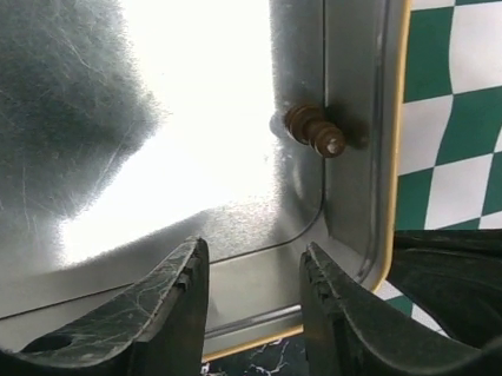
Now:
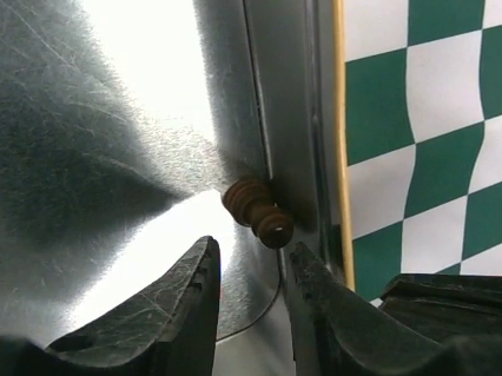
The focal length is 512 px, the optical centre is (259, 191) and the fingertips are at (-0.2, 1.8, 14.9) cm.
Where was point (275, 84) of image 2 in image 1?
[340, 20]
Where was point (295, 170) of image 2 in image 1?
[352, 93]
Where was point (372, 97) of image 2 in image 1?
[421, 46]
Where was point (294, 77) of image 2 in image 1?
[360, 17]
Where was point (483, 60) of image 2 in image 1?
out of view
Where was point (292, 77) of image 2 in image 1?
[359, 17]
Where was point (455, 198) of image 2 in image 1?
[482, 154]
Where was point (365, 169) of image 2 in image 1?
[411, 109]
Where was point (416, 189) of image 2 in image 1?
[449, 138]
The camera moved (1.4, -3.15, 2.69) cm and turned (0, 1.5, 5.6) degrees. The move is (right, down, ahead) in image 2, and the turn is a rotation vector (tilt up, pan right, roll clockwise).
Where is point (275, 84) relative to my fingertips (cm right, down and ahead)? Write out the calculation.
Match in image 1: (340, 20)
Lens distortion: small
Without the rotation = (340, 20) rotated by (0, -1.5, -5.6) degrees = (309, 14)
Disparity in y = 14 - 84 = -70 px
Pixels from centre = 14 - 191 = -177 px
Depth = (focal length * move down - pixels from centre * move ahead) / disparity = (512 * (-3.15) - (-177) * 2.69) / (-70) = (-1612.8 - (-476.13)) / (-70) = -1136.67 / (-70) = 16.2 cm
Right of the camera = (x - centre x) * depth / focal length = (275 - 259) * 16.2 / 512 = 0.5 cm
Down from the camera = (y - centre y) * depth / focal length = (84 - 191) * 16.2 / 512 = -3.4 cm
From the fingertips = (right, down, depth) - fingertips = (0.5, -3.4, 16.2) - (-0.2, 1.8, 14.9) = (0.7, -5.2, 1.3) cm
Between the fingers? no
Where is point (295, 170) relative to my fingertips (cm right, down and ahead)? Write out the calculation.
Match in image 1: (352, 93)
Lens distortion: small
Without the rotation = (352, 93) rotated by (0, -1.5, -5.6) degrees = (328, 85)
Disparity in y = 85 - 170 = -85 px
Pixels from centre = 85 - 191 = -106 px
Depth = (focal length * move down - pixels from centre * move ahead) / disparity = (512 * (-3.15) - (-106) * 2.69) / (-85) = (-1612.8 - (-285.14)) / (-85) = -1327.66 / (-85) = 15.6 cm
Right of the camera = (x - centre x) * depth / focal length = (295 - 259) * 15.6 / 512 = 1.1 cm
Down from the camera = (y - centre y) * depth / focal length = (170 - 191) * 15.6 / 512 = -0.6 cm
From the fingertips = (right, down, depth) - fingertips = (1.1, -0.6, 15.6) - (-0.2, 1.8, 14.9) = (1.3, -2.4, 0.7) cm
Between the fingers? no
